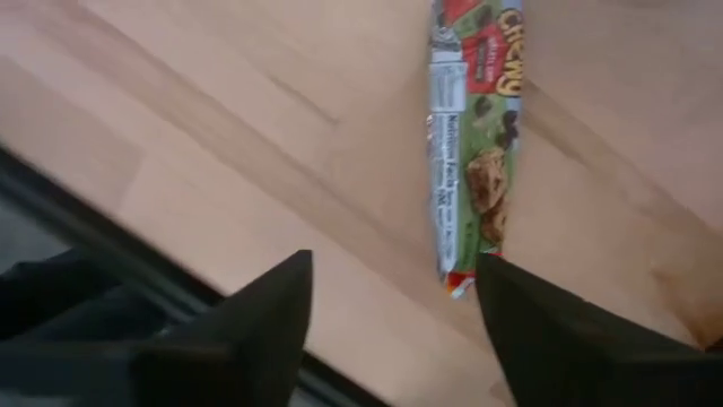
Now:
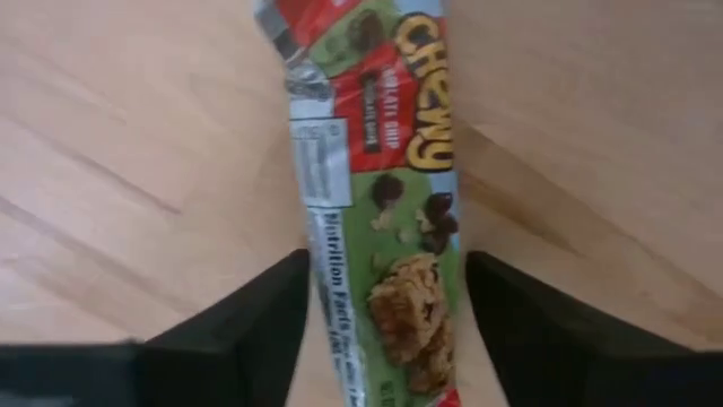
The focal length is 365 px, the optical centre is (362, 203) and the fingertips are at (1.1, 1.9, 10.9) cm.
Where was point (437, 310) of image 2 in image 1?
[501, 184]
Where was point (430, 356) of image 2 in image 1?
[493, 216]
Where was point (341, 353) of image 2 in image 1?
[445, 203]
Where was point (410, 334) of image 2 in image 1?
[486, 195]
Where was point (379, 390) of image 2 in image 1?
[465, 227]
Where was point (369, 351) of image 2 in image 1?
[463, 200]
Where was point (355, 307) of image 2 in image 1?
[458, 172]
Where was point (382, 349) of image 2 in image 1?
[470, 201]
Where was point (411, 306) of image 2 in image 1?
[488, 178]
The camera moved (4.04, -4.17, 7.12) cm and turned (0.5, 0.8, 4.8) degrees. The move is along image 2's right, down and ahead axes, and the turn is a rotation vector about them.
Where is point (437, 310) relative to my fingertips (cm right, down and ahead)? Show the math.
Same point in image 1: (501, 184)
Lens distortion: small
Without the rotation = (501, 184) rotated by (-0.5, -0.8, -4.8) degrees = (493, 176)
Shift in y = 176 - 310 = -134 px
Pixels from centre = 176 - 203 = -27 px
Depth = (focal length * move down - pixels from centre * move ahead) / shift = (365 * (-4.17) - (-27) * 7.12) / (-134) = (-1522.05 - (-192.24)) / (-134) = -1329.81 / (-134) = 9.9 cm
Right of the camera = (x - centre x) * depth / focal length = (437 - 362) * 9.9 / 365 = 2.0 cm
Down from the camera = (y - centre y) * depth / focal length = (310 - 203) * 9.9 / 365 = 2.9 cm
Offset = (right, down, depth) - fingertips = (2.0, 2.9, 9.9) - (1.1, 1.9, 10.9) = (0.9, 1.0, -1.0) cm
Is that point where the fingertips would close? yes
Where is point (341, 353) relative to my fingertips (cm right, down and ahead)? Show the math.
Same point in image 1: (445, 203)
Lens distortion: small
Without the rotation = (445, 203) rotated by (-0.5, -0.8, -4.8) degrees = (440, 199)
Shift in y = 199 - 353 = -154 px
Pixels from centre = 199 - 203 = -4 px
Depth = (focal length * move down - pixels from centre * move ahead) / shift = (365 * (-4.17) - (-4) * 7.12) / (-154) = (-1522.05 - (-28.48)) / (-154) = -1493.57 / (-154) = 9.7 cm
Right of the camera = (x - centre x) * depth / focal length = (341 - 362) * 9.7 / 365 = -0.6 cm
Down from the camera = (y - centre y) * depth / focal length = (353 - 203) * 9.7 / 365 = 4.0 cm
Offset = (right, down, depth) - fingertips = (-0.6, 4.0, 9.7) - (1.1, 1.9, 10.9) = (-1.7, 2.1, -1.2) cm
Is that point where the fingertips would close? maybe
